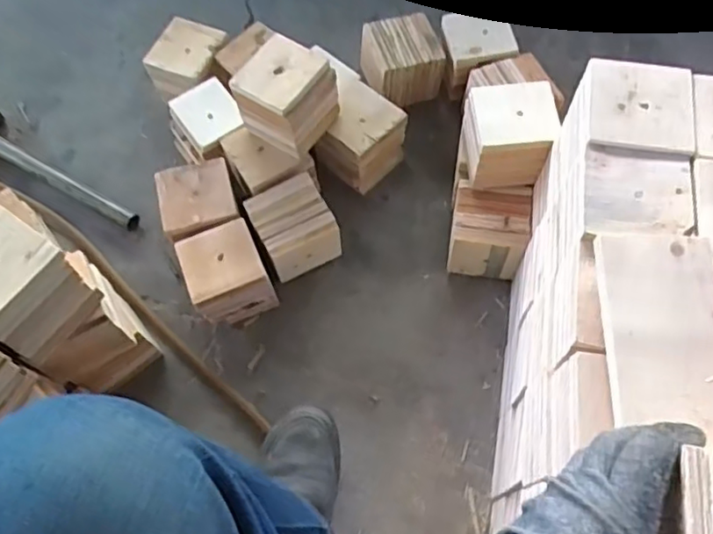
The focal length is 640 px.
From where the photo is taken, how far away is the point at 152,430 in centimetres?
30.4

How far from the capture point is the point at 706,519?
33.6cm

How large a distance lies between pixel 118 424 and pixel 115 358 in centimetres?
47.0

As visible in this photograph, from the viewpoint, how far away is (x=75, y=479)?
0.854ft

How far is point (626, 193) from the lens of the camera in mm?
537

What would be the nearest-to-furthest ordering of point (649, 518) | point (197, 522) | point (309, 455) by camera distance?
1. point (197, 522)
2. point (649, 518)
3. point (309, 455)

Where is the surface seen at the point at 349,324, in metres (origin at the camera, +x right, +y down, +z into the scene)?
(-0.009, 0.075, 0.833)

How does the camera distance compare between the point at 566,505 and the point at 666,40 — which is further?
the point at 666,40

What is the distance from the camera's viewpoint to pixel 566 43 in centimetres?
102.6

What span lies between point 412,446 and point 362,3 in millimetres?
771

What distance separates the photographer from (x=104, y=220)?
3.016 feet

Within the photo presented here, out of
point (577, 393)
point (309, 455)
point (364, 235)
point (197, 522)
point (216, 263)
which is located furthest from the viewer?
point (364, 235)

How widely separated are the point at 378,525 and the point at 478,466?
134 mm

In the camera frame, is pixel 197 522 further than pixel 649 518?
No

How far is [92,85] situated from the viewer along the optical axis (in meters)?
1.08

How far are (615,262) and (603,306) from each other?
0.04 m

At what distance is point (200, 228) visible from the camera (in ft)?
2.63

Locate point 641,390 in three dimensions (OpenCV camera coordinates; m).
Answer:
(0.201, 0.087, 0.450)

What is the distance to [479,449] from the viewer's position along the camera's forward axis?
75.3 cm

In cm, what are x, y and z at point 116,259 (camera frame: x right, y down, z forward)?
(-34.2, -1.1, 90.8)

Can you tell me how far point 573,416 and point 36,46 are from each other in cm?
110.4

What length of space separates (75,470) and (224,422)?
1.716 feet

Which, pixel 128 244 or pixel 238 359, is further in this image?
pixel 128 244
